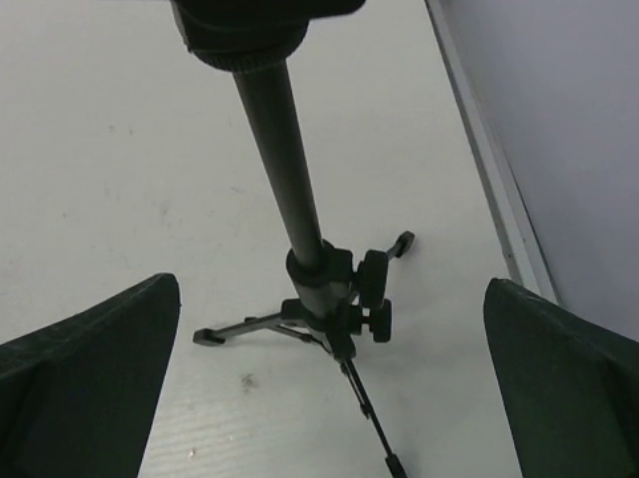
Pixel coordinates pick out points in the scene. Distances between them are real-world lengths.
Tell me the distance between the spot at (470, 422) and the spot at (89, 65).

roughly 16.3 inches

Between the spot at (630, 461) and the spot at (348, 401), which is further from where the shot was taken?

the spot at (348, 401)

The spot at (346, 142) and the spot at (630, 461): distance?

roughly 13.6 inches

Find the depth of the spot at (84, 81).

roughly 17.5 inches

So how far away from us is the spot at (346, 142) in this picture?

roughly 15.8 inches

